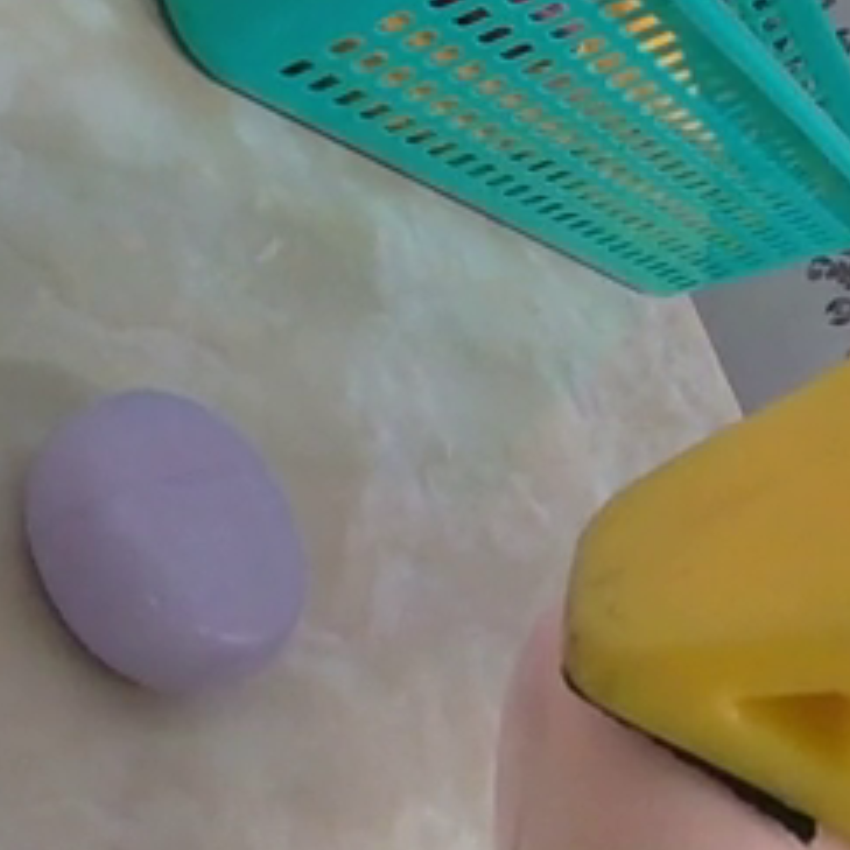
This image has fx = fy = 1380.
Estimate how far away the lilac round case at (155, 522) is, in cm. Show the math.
True size ~ 4.7 cm
Edges: (96, 404), (233, 679)
Size in the image = sqrt((233 - 96)**2 + (679 - 404)**2) = 307 px
Depth = focal length * true size / size in the image = 1380 * 4.7 / 307 = 21.1 cm
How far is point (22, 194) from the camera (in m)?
0.244
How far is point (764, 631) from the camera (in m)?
0.066
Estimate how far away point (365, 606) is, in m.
0.276
